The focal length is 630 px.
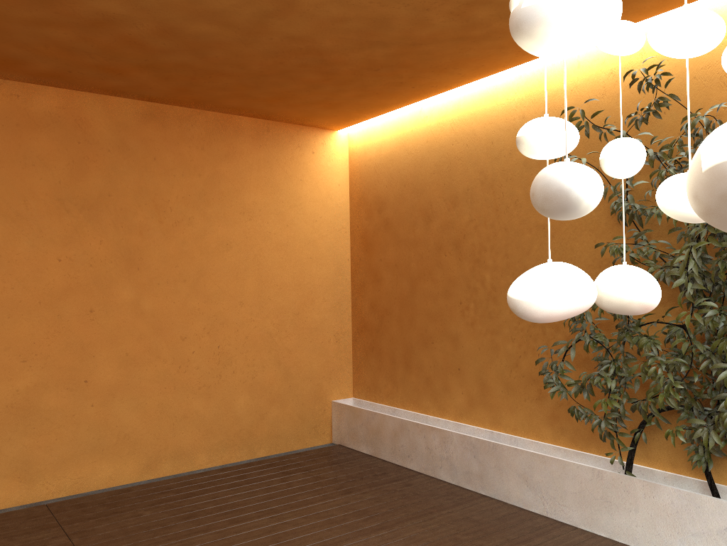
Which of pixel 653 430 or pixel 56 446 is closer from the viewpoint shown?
pixel 653 430

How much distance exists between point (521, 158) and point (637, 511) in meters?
2.38

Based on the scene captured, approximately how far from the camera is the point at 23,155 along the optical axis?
4496 millimetres

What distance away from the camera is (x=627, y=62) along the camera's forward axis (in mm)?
3830

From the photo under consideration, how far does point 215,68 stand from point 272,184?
1533mm

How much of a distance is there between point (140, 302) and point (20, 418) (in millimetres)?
1154

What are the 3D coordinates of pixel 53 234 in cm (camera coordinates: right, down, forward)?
(-227, -28, 461)

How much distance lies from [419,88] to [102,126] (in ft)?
8.01

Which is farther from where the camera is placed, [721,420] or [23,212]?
[23,212]

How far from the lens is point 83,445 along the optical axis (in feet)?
15.4

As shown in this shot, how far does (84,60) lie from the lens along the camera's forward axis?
13.4ft

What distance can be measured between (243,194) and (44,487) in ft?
8.98

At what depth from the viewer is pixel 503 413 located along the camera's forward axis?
4631 mm

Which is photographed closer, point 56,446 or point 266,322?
point 56,446

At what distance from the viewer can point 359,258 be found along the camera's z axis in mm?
6060

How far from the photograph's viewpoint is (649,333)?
3726mm

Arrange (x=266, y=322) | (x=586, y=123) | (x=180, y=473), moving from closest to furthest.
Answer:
(x=586, y=123) → (x=180, y=473) → (x=266, y=322)

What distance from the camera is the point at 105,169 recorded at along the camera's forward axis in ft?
15.8

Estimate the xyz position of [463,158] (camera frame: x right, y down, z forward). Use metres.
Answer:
(0.78, -0.89, 4.94)

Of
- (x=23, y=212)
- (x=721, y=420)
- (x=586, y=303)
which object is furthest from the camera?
(x=23, y=212)

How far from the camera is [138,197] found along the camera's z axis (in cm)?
497

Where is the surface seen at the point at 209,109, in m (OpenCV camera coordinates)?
(-1.29, -1.37, 5.28)

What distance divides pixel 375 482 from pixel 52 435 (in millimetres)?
2387
